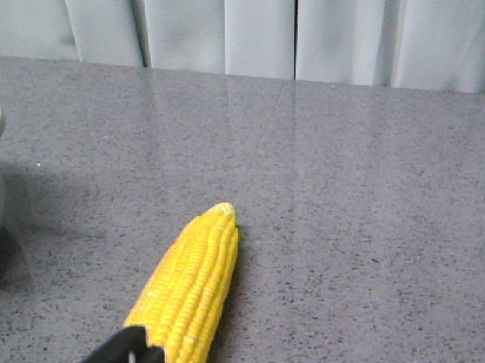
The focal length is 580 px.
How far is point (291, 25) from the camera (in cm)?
72.4
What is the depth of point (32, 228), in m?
0.464
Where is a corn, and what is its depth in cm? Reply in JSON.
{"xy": [178, 308], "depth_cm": 33.0}
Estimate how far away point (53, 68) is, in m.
0.748
